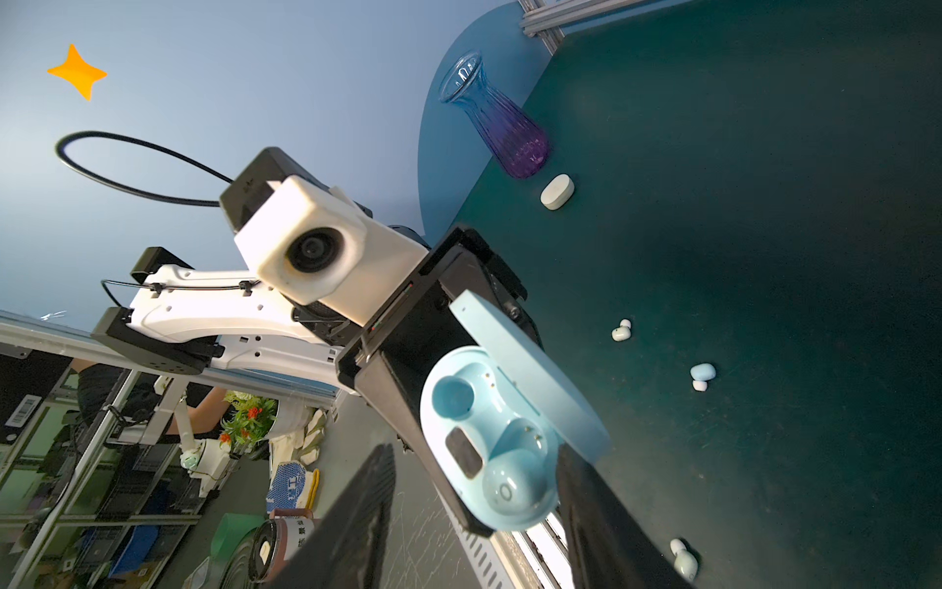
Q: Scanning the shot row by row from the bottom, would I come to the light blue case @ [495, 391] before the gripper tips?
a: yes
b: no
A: b
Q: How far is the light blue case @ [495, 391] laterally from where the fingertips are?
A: 0.3 cm to the right
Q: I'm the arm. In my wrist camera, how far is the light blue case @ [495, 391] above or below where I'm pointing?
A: 0.5 cm up
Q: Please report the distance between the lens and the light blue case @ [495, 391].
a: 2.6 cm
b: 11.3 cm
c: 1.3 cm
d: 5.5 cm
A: b
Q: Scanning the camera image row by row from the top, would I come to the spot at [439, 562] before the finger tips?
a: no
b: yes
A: a
